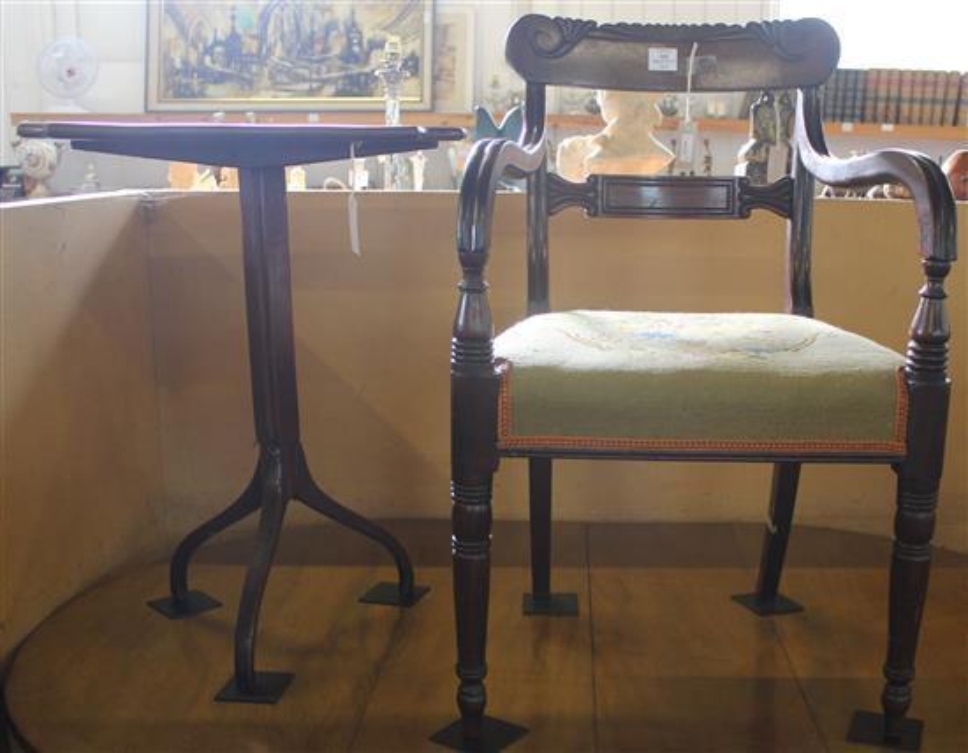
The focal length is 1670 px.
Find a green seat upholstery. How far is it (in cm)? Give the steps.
Pixel: (696, 386)
Edges: (502, 379), (903, 393)
Size in the image = sqrt((903 - 502)^2 + (393 - 379)^2) = 401 px
Actual size ≈ 44.7 cm
Distance = focal length * actual size / size in the image = 1670 * 44.7 / 401 = 186.2 cm
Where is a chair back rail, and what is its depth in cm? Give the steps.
Pixel: (673, 53)
Edges: (507, 53), (838, 57)
Size in the image = sqrt((838 - 507)^2 + (57 - 53)^2) = 331 px
Actual size ≈ 45.0 cm
Distance = focal length * actual size / size in the image = 1670 * 45.0 / 331 = 227.0 cm
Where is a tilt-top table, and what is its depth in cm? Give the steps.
Pixel: (266, 349)
Edges: (245, 127), (282, 692)
Size in the image = sqrt((282 - 245)^2 + (692 - 127)^2) = 566 px
Actual size ≈ 74.0 cm
Distance = focal length * actual size / size in the image = 1670 * 74.0 / 566 = 218.3 cm
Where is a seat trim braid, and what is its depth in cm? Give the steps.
Pixel: (692, 444)
Edges: (498, 430), (903, 440)
Size in the image = sqrt((903 - 498)^2 + (440 - 430)^2) = 405 px
Actual size ≈ 45.1 cm
Distance = focal length * actual size / size in the image = 1670 * 45.1 / 405 = 186.0 cm
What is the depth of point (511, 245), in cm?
264.2
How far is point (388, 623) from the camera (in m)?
2.316
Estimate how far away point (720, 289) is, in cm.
266.0
